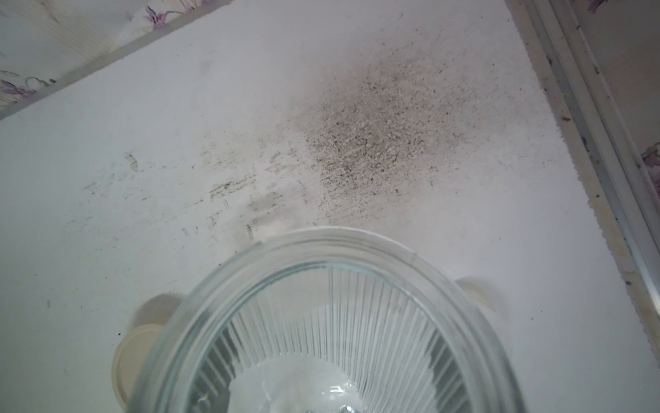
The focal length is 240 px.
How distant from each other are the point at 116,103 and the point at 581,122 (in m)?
0.422

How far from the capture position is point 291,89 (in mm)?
215

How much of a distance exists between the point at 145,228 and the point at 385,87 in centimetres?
25.0

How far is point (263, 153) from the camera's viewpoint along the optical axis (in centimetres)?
21.6

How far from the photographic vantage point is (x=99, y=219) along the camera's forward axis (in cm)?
23.6

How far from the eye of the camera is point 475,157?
192 millimetres

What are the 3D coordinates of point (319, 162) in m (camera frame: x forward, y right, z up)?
(0.208, -0.009, 0.036)

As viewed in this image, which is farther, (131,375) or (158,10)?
(158,10)

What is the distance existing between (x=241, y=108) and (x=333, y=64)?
0.090 meters

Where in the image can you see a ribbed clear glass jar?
[339,327]

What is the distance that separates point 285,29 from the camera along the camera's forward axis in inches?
8.59

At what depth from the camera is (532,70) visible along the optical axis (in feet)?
0.624

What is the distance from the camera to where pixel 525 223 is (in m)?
0.185

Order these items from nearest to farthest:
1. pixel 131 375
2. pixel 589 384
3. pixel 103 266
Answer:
pixel 589 384
pixel 131 375
pixel 103 266

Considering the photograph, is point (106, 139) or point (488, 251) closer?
point (488, 251)

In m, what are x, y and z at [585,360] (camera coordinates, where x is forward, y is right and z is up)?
(0.176, 0.190, -0.107)

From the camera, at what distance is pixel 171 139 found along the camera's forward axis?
229 mm

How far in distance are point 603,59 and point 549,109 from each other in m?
0.112
